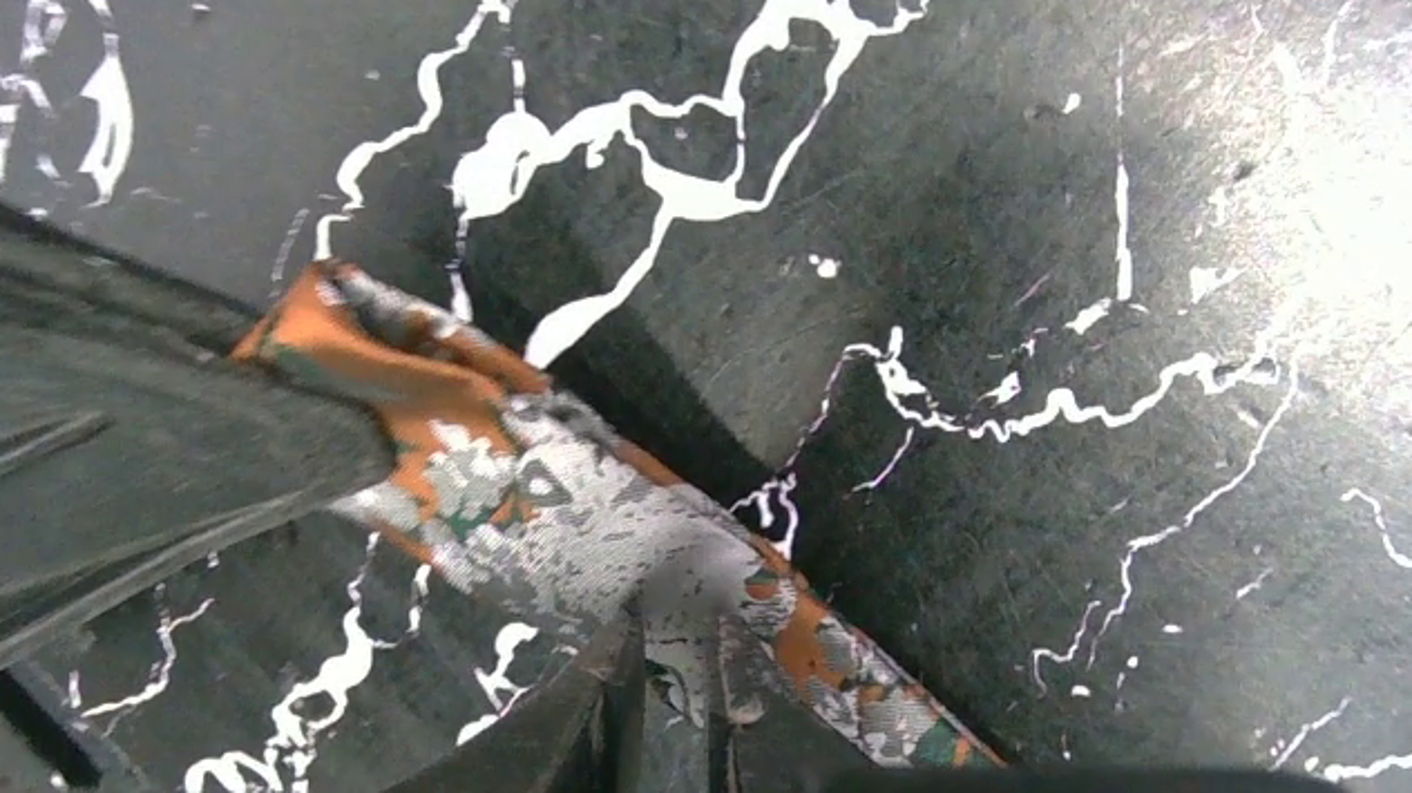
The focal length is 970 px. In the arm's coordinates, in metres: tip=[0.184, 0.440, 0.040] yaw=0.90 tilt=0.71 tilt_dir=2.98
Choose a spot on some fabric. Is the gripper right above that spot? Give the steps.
Fabric: at (523, 499)
Spot straight below the gripper: (671, 632)
Offset right in the picture ≈ -0.016 m
Offset up in the picture ≈ 0.023 m
Picture right, in the arm's axes = (cos(yaw), sin(yaw)) = (cos(0.90), sin(0.90)) = (0.622, 0.783)
Picture up, in the arm's axes = (-sin(yaw), cos(yaw)) = (-0.783, 0.622)
Move = offset right × picture right + offset up × picture up = -0.016 × (0.622, 0.783) + 0.023 × (-0.783, 0.622) = (-0.028, 0.002) m
Goal = tip + move = (0.184, 0.440) + (-0.028, 0.002) = (0.156, 0.442) m
Distance to move = √((-0.028)² + 0.002²) = 0.028 m
Lined up (within 0.02 m)? 0.028 ≥ 0.02, so no
